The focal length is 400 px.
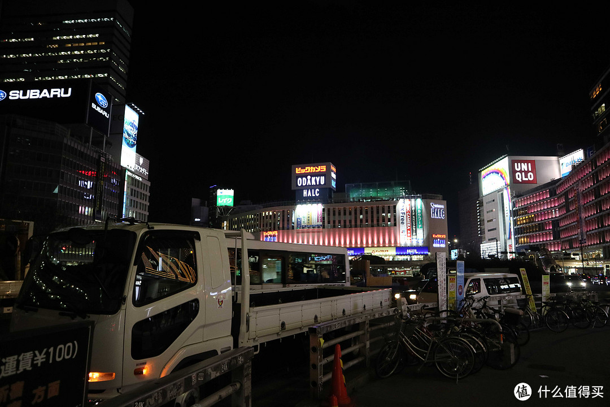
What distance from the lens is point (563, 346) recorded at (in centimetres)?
1028

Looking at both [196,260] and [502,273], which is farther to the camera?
[502,273]

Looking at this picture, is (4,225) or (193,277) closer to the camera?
(193,277)

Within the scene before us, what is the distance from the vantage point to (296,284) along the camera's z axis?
1680cm

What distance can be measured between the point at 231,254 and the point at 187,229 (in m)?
9.42

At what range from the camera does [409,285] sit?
38688mm

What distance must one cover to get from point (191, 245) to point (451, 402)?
445cm

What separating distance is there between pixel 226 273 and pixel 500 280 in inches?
440

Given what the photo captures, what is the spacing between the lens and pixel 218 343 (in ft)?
17.1

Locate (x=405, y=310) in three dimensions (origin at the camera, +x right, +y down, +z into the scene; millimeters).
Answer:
(2097, 2227, 8414)

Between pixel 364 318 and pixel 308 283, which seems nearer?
pixel 364 318

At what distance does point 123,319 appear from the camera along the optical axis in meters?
4.11

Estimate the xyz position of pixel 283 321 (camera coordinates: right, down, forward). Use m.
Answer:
(-0.33, 1.79, 6.10)

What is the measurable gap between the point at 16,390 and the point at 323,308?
5.75 meters

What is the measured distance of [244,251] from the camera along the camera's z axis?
5703 mm

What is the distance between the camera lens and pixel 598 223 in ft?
223

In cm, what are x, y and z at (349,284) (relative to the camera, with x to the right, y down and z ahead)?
(232, 421, 2103)

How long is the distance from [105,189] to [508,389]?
273 feet

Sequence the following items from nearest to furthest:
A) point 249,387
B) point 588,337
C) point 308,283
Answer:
point 249,387
point 588,337
point 308,283

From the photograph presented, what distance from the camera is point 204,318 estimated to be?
5.02m

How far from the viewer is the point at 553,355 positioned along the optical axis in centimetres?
927

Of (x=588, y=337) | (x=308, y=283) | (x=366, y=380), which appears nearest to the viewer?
(x=366, y=380)

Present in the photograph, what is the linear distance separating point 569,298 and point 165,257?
13.7 m
